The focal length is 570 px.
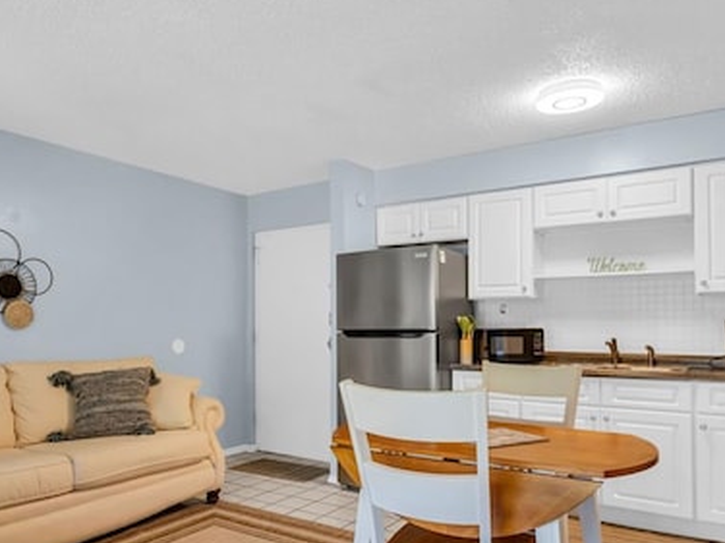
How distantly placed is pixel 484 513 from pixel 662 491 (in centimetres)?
228

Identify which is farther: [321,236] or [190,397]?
[321,236]

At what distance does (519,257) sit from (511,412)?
1056 mm

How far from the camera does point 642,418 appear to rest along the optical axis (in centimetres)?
328

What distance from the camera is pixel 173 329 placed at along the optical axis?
4.60 meters

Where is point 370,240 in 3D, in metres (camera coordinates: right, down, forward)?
(0.05, -0.23, 4.60)

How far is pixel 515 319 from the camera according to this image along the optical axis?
4289 millimetres

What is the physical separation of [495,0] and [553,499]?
5.97 ft

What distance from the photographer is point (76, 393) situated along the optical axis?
3.42 m

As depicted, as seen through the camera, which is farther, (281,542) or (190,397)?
(190,397)

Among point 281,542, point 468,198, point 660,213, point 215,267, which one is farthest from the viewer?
point 215,267

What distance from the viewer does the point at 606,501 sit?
338 centimetres

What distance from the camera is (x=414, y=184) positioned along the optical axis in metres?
4.50

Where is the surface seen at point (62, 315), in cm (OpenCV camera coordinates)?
(-208, 31, 382)

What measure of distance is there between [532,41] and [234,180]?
2928 mm

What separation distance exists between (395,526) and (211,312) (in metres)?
2.61

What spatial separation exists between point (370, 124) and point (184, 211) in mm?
1984

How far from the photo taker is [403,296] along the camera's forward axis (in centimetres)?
395

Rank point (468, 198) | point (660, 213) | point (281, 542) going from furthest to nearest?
point (468, 198), point (660, 213), point (281, 542)

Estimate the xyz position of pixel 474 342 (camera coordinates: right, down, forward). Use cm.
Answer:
(80, 53, 417)

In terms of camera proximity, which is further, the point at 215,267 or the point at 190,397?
the point at 215,267

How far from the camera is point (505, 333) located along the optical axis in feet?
13.2

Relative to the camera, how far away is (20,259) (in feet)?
11.8
